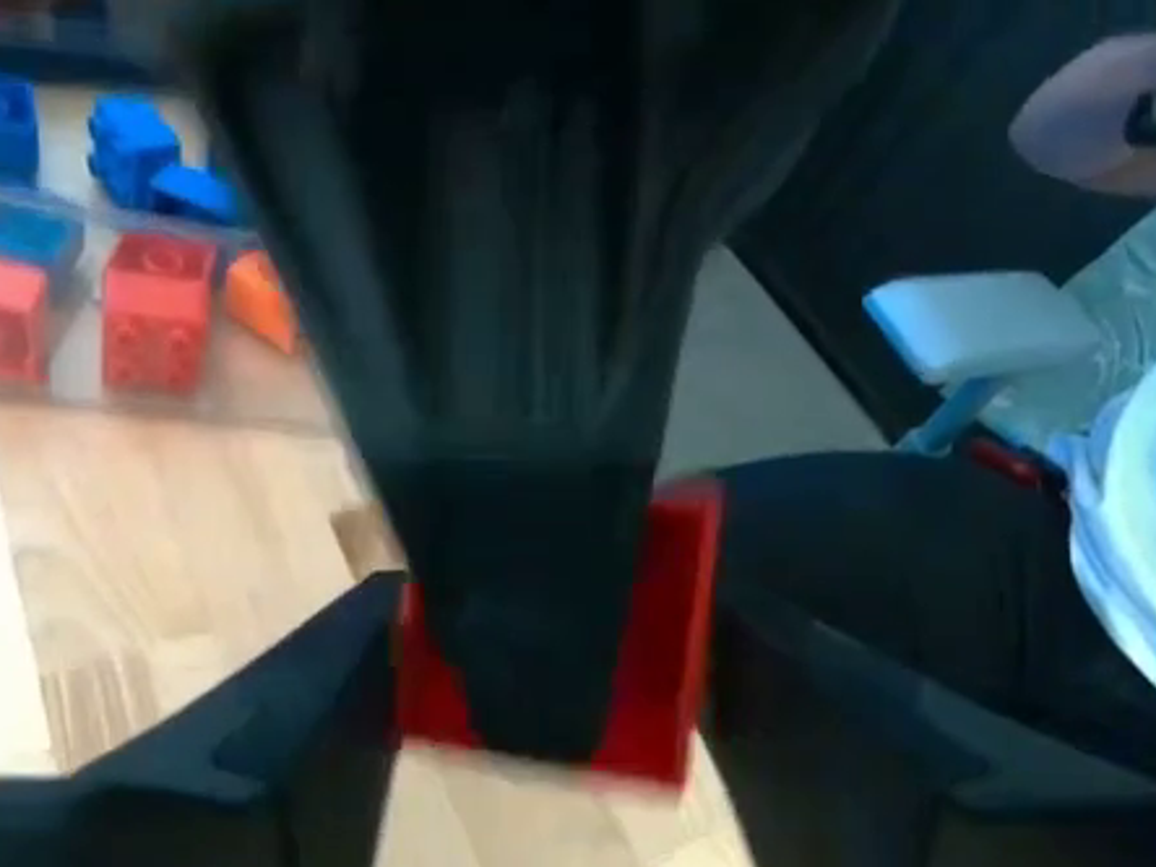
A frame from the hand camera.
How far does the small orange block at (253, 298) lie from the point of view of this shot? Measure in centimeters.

31.1 centimeters.

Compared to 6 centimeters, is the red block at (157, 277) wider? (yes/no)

No.

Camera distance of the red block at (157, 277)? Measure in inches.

11.2 inches.

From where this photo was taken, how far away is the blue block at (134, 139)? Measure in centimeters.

30.9 centimeters.

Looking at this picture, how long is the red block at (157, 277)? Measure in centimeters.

5.3 centimeters.

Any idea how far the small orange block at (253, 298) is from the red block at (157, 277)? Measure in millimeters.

37 millimeters.

